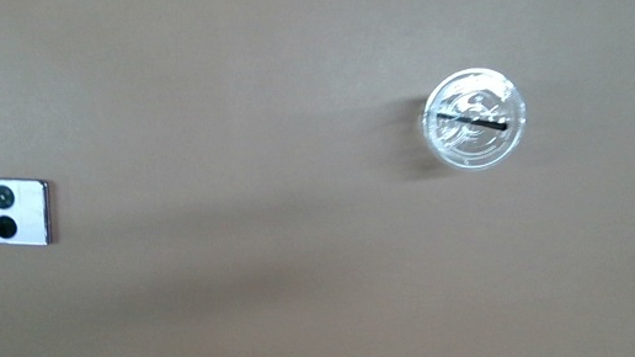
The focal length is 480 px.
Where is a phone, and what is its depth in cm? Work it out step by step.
Location: (20, 212)
Edge pixels: (19, 179), (19, 245)
Apparent size = 245 - 179 = 66 px
True size ≈ 8.8 cm
Depth = focal length * true size / apparent size = 480 * 8.8 / 66 = 64.0 cm
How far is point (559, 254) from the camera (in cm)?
62.4
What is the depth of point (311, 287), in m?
0.641
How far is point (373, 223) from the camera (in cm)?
62.4
